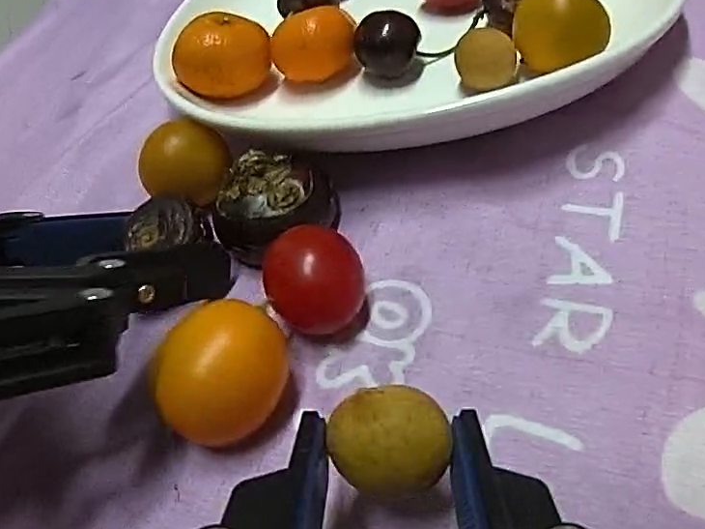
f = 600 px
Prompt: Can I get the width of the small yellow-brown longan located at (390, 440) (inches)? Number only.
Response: 0.9

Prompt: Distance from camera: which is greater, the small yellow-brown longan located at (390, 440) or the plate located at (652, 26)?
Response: plate

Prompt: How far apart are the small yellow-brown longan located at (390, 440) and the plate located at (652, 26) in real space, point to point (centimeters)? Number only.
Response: 16.3

